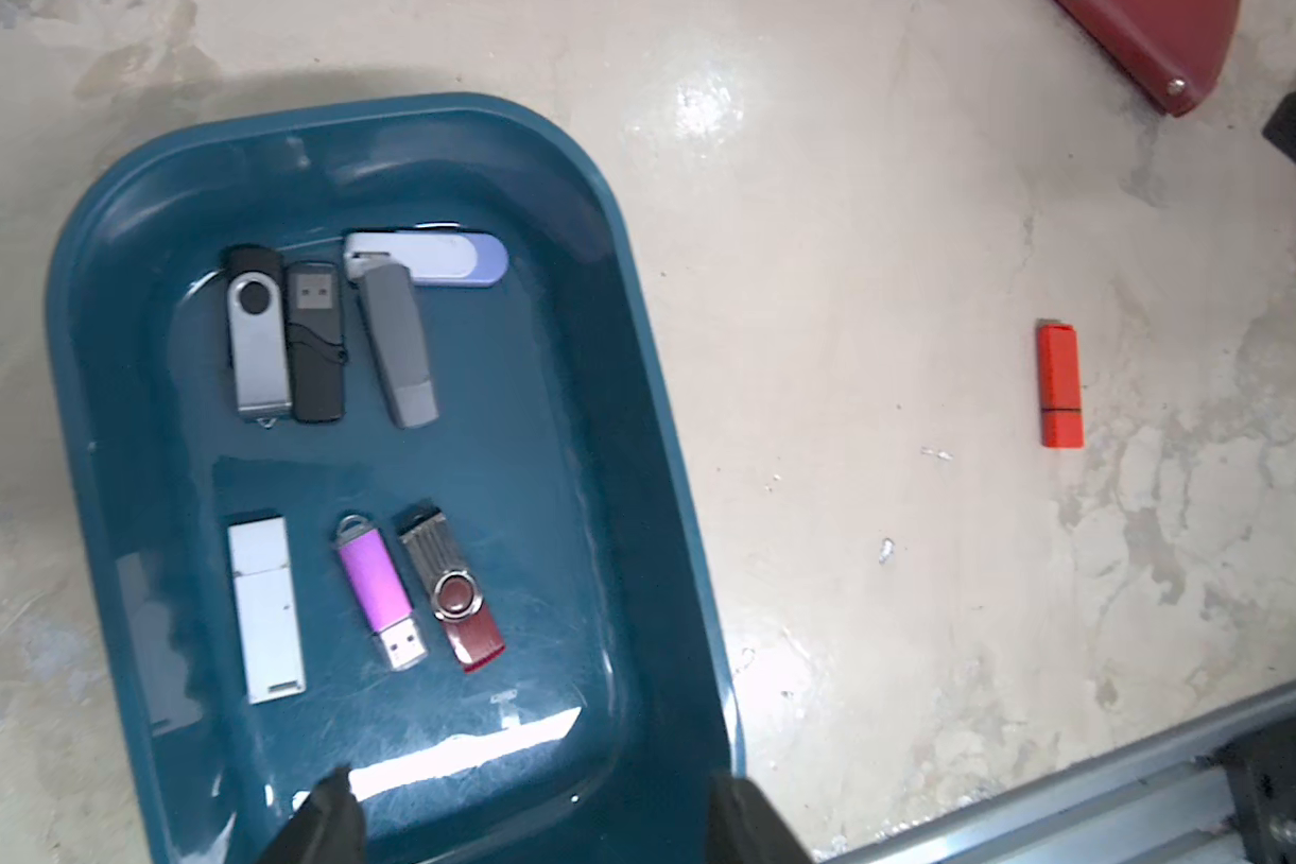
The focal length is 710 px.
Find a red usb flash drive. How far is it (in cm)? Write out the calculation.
Location: (1057, 337)
Opposite edges: (1056, 324), (1063, 448)
Size in pixels = sqrt((1063 - 1056)^2 + (448 - 324)^2) = 124 px
Actual size ≈ 5.5 cm
Distance = focal length * actual size / size in pixels = 710 * 5.5 / 124 = 31.5 cm
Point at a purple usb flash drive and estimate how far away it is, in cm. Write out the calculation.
Location: (364, 553)
Opposite edges: (349, 516), (410, 665)
Size in pixels = sqrt((410 - 349)^2 + (665 - 516)^2) = 161 px
Actual size ≈ 5.4 cm
Distance = focal length * actual size / size in pixels = 710 * 5.4 / 161 = 23.8 cm
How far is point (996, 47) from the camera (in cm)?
34.9
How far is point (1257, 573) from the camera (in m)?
0.36
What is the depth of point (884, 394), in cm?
31.7
